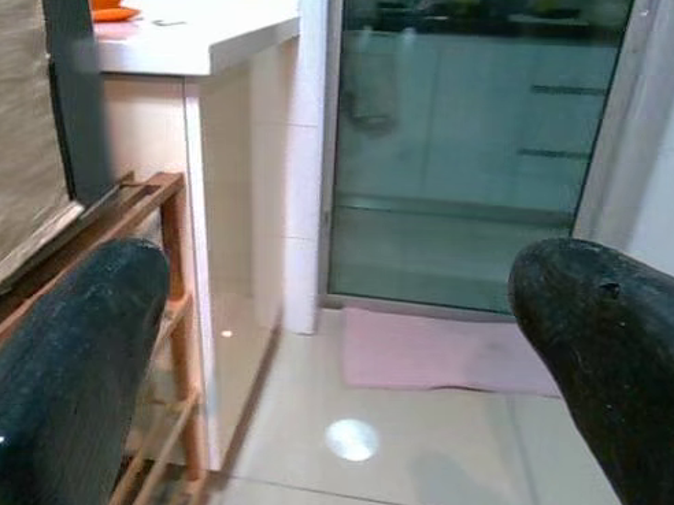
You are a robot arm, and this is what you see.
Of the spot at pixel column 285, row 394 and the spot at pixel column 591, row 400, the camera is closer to the spot at pixel column 591, row 400.
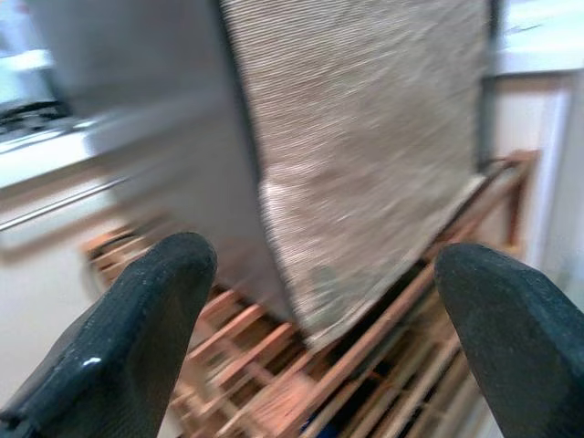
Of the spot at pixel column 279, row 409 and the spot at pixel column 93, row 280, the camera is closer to the spot at pixel column 279, row 409.
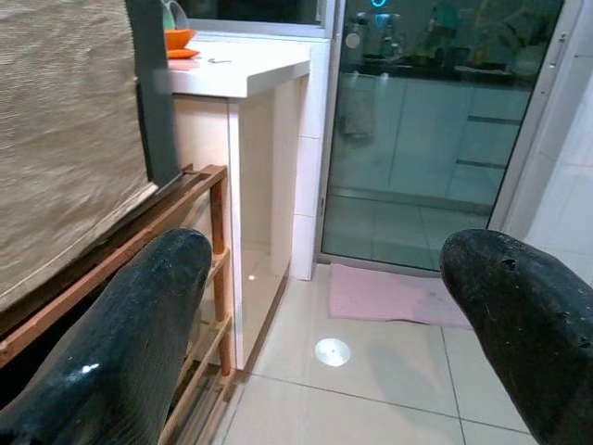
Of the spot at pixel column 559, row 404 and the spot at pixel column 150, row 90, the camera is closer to the spot at pixel column 559, row 404.
